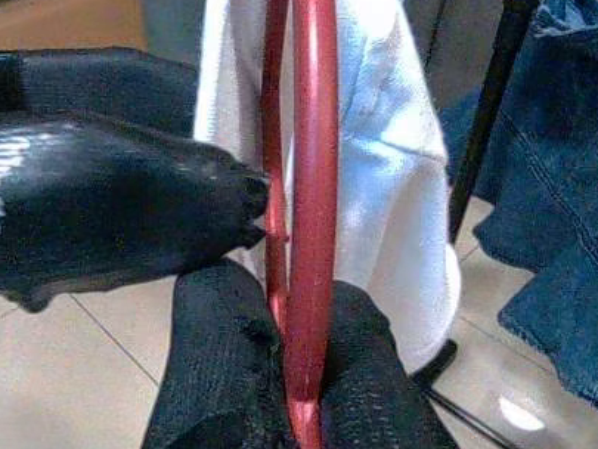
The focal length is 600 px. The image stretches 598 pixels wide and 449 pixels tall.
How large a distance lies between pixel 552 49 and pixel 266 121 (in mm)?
512

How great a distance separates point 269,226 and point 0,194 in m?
0.051

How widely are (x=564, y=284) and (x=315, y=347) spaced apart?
53.9cm

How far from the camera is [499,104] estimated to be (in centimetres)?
65.6

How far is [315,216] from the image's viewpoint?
0.063 m

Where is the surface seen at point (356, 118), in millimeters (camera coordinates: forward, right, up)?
(124, 11, 21)

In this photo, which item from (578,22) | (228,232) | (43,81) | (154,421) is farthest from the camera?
(578,22)

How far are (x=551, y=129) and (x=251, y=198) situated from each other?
569mm

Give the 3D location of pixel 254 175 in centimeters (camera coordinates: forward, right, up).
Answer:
(10.0, -0.8, 0.8)

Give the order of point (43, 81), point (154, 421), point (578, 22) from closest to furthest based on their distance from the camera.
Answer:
point (154, 421) < point (43, 81) < point (578, 22)

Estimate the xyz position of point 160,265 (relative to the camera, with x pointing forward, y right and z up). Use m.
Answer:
(0.082, -0.020, -0.006)

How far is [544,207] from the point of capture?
2.082 feet

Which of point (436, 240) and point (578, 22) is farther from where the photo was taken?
point (578, 22)

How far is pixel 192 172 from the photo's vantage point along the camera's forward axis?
3.27 inches

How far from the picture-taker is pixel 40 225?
0.233 ft

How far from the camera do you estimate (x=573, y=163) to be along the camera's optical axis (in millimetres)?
579

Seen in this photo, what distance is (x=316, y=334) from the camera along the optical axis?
6.3 cm

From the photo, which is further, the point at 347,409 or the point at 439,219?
the point at 439,219

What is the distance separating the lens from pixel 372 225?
0.461 ft

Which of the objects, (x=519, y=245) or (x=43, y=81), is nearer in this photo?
(x=43, y=81)

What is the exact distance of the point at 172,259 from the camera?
8.3 cm

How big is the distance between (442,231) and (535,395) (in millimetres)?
1013
